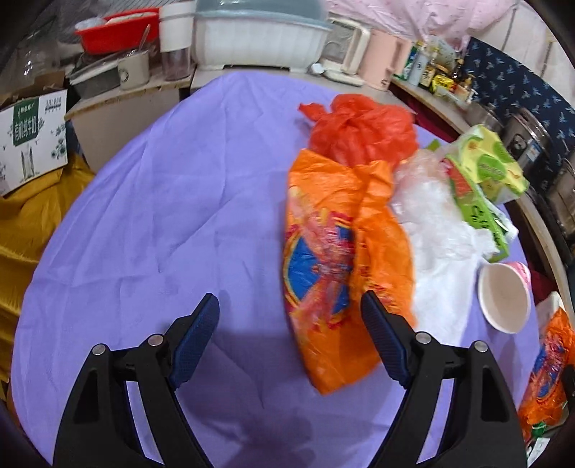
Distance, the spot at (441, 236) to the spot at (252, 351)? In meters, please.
0.154 m
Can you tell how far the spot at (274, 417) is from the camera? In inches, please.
3.6 in
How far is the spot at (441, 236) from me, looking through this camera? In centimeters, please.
14.0 cm
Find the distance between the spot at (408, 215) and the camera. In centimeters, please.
14.9 cm
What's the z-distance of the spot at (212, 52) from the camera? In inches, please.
15.8 in
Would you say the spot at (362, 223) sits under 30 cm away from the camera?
Yep
